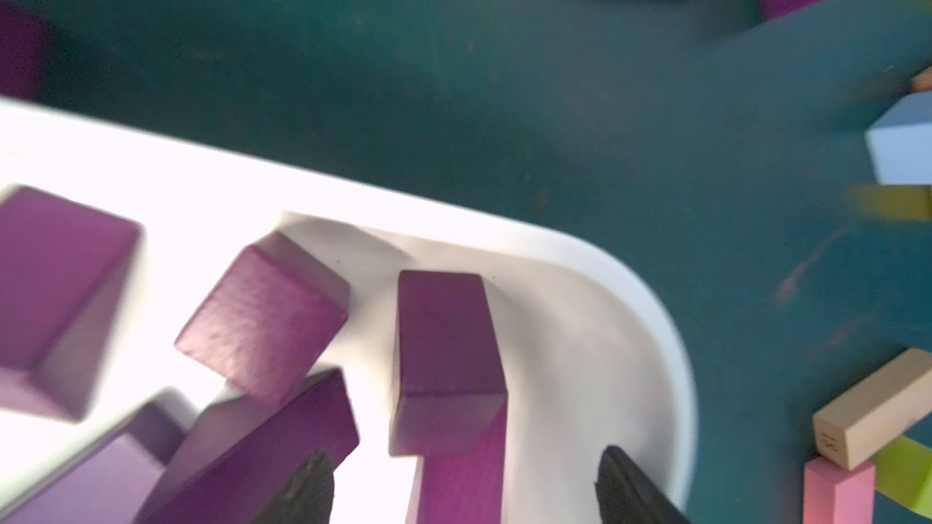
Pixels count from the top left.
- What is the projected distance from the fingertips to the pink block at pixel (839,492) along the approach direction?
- About 6.2 cm, forward only.
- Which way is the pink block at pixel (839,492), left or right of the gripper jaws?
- Going by the photo, right.
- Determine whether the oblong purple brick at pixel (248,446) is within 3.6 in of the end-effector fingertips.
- yes
